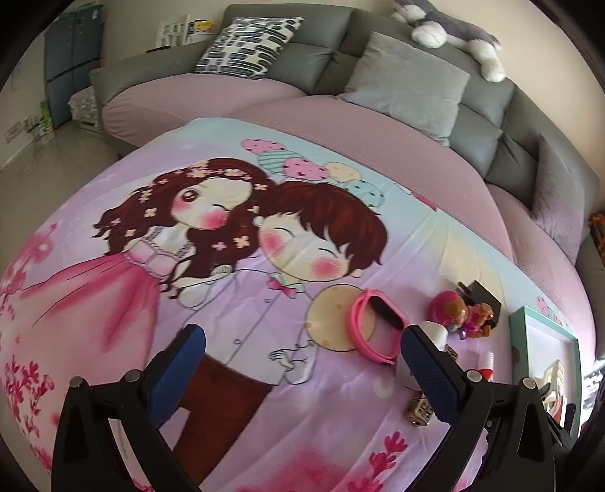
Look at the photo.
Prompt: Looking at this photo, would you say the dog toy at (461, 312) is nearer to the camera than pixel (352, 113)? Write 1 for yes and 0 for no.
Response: 1

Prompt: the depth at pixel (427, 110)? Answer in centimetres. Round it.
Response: Close to 55 centimetres.

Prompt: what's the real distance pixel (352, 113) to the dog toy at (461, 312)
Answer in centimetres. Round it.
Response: Looks like 59 centimetres.

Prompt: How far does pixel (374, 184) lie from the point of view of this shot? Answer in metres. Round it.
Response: Maybe 0.32 metres.

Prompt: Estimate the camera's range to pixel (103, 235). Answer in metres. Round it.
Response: About 0.18 metres.

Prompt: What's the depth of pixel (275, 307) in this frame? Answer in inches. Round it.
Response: It's about 7 inches away.

